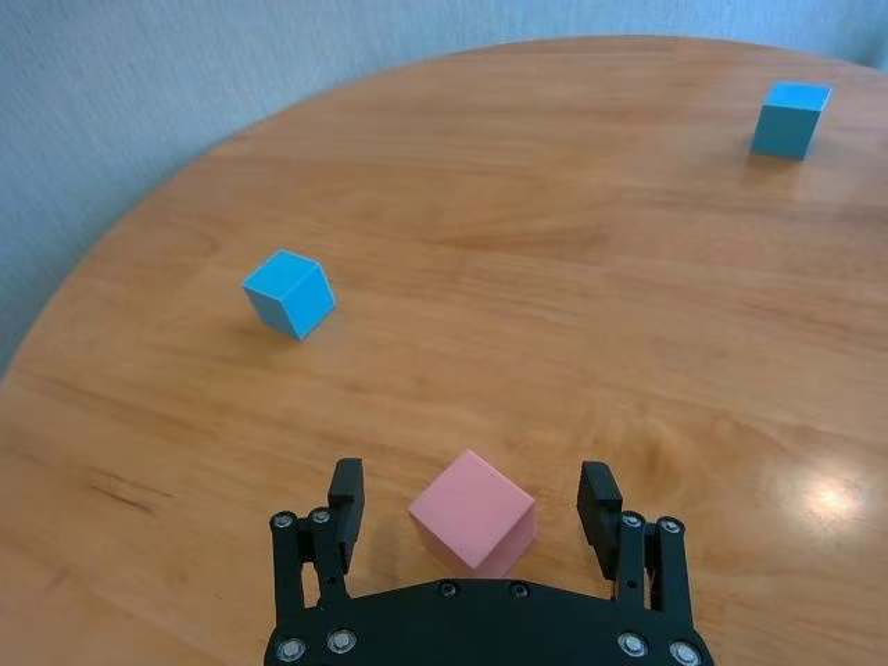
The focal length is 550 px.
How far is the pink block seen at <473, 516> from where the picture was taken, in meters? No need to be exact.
Depth: 0.17 m.
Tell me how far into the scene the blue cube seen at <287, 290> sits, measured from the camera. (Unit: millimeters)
About 268 mm.
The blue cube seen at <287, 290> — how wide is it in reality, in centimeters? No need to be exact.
4 cm or so.
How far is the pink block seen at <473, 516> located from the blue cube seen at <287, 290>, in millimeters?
Looks like 152 mm.
